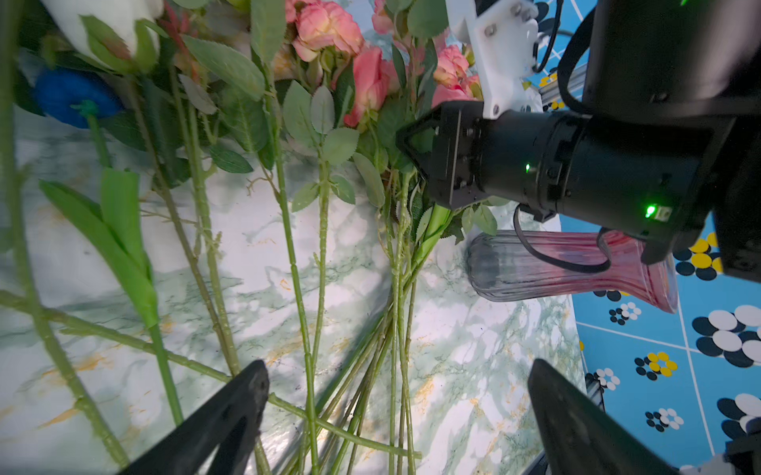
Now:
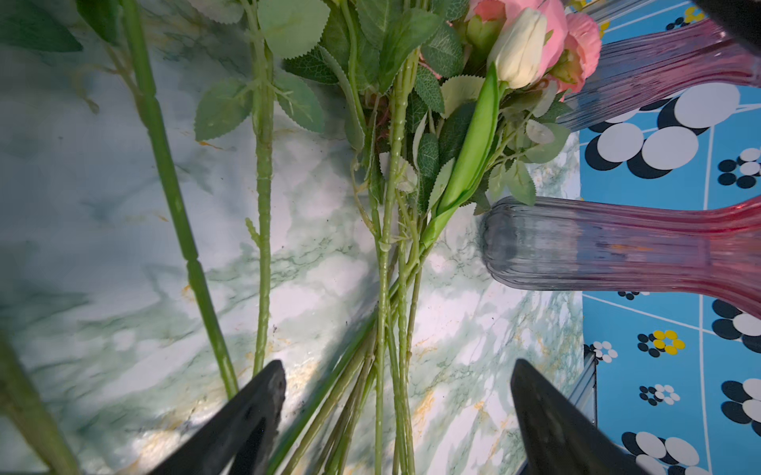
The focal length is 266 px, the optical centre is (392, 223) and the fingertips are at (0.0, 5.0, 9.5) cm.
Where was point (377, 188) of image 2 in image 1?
[390, 227]
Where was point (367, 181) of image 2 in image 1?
[386, 224]
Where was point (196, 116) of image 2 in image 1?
[293, 200]
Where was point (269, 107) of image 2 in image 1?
[327, 192]
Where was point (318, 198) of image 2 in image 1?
[350, 232]
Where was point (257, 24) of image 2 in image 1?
[323, 154]
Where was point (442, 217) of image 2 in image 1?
[427, 243]
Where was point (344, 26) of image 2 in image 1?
[371, 138]
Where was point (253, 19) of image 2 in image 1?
[321, 152]
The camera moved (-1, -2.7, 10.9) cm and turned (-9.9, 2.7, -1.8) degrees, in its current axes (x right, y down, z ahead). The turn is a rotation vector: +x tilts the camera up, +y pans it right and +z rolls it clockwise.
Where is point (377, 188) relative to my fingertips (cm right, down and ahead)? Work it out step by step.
Match in image 1: (390, 227)
Lens distortion: small, but non-square pixels can throw off triangulation
Depth ≈ 16.7 cm
Right of the camera = (x - centre x) × depth / focal length = (377 - 392) × 16.7 / 266 = -0.9 cm
Down from the camera = (y - centre y) × depth / focal length = (188 - 223) × 16.7 / 266 = -2.2 cm
From the fingertips = (right, down, depth) - fingertips = (-0.9, -2.2, 16.7) - (0.0, 5.0, 9.5) = (-0.9, -7.2, 7.2) cm
Would closing now pinch that exact spot? no
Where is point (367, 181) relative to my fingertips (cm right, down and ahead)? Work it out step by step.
Match in image 1: (386, 224)
Lens distortion: small
Without the rotation = (386, 224) rotated by (9.9, -2.7, 1.8) degrees = (374, 177)
Disparity in x = 374 - 367 = 7 px, too small to triangulate
Depth ≈ 16.2 cm
Right of the camera ≈ -1.5 cm
Down from the camera ≈ -2.4 cm
From the fingertips = (right, down, depth) - fingertips = (-1.5, -2.4, 16.2) - (0.0, 5.0, 9.5) = (-1.5, -7.4, 6.7) cm
Would closing now pinch that exact spot? no
